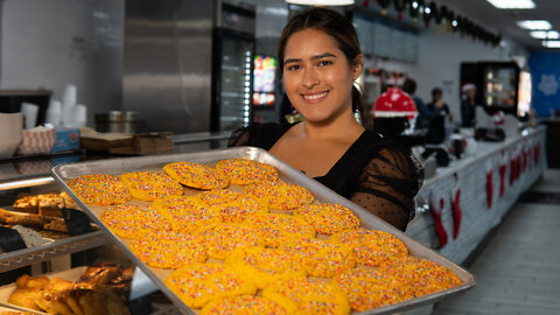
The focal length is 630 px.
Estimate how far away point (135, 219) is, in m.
1.427
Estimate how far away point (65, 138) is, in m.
2.920
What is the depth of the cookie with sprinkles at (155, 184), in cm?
161.8
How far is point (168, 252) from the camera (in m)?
1.314
